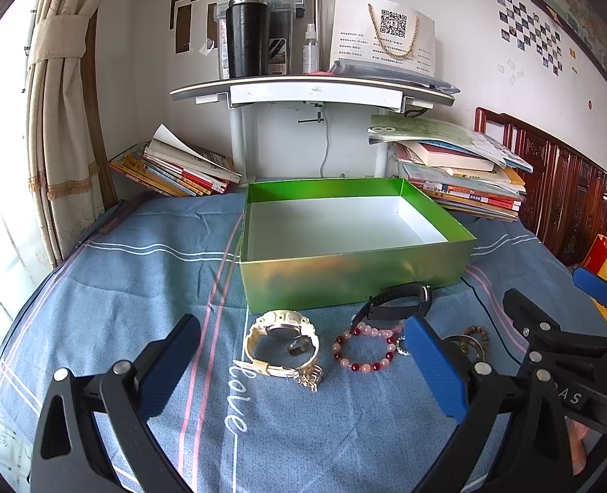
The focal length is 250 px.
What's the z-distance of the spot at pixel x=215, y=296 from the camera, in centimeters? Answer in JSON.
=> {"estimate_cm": 28.3}
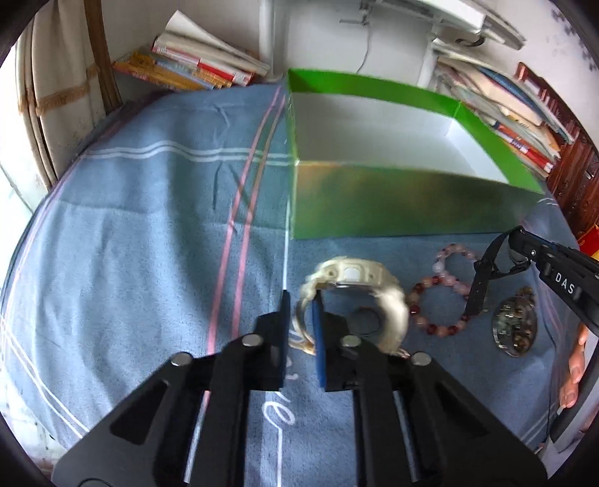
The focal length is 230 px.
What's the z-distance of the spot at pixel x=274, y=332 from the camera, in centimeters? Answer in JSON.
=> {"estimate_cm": 8.7}
